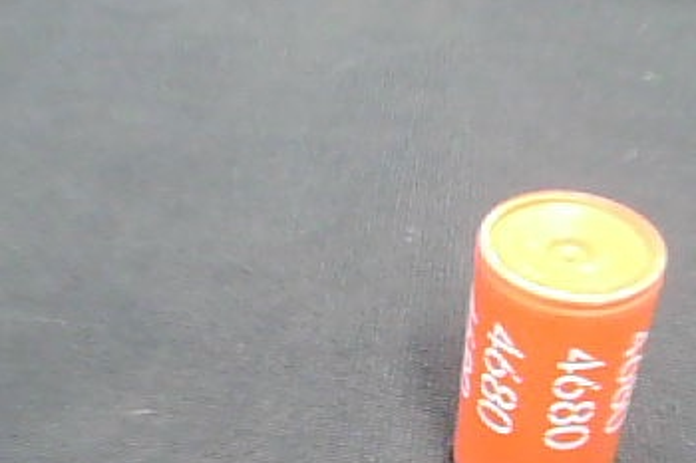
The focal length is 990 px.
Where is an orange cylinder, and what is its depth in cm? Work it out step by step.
Pixel: (567, 263)
Edge pixels: (465, 344), (639, 366)
Apparent span = sqrt((639 - 465)^2 + (366 - 344)^2) = 175 px
True span: about 4.2 cm
Distance = focal length * true span / apparent span = 990 * 4.2 / 175 = 23.8 cm
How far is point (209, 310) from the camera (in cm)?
32.8
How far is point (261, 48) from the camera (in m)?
0.47
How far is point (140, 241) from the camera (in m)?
0.35
